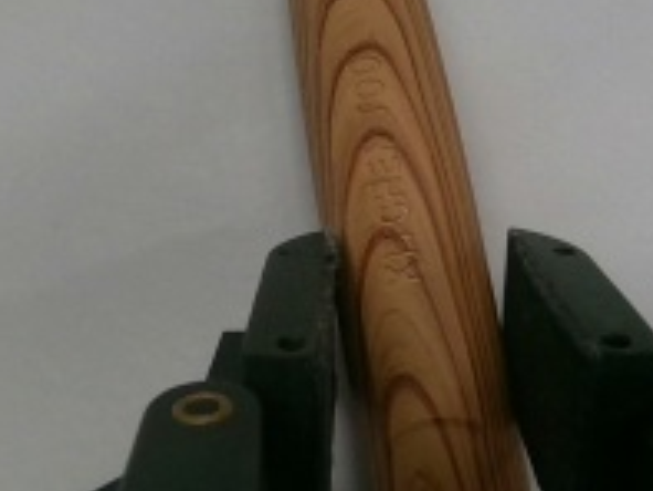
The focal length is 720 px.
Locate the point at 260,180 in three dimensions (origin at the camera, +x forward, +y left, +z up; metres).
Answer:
(0.119, 0.011, 0.011)

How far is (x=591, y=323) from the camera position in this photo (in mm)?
74

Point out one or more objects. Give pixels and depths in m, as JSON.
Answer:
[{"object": "wooden handle", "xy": [396, 187], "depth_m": 0.092}]

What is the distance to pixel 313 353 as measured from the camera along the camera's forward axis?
7.2 cm

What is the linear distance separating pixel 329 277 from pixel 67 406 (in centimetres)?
5.1

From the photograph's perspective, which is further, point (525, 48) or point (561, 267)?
point (525, 48)

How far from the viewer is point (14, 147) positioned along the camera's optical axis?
0.120 meters

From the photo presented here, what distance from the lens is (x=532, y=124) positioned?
0.121m

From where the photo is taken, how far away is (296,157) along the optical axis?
4.73 inches

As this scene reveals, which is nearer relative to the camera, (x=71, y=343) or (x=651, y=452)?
(x=651, y=452)

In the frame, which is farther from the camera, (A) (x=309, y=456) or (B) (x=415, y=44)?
(B) (x=415, y=44)

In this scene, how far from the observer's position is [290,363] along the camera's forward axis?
0.072 meters

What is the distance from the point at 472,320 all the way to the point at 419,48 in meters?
0.037

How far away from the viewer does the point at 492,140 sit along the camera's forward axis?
12.1 centimetres

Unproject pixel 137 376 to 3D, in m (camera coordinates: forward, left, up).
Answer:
(0.111, 0.029, -0.020)

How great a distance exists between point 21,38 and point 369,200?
72mm

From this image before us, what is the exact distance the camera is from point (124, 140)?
12.1 cm
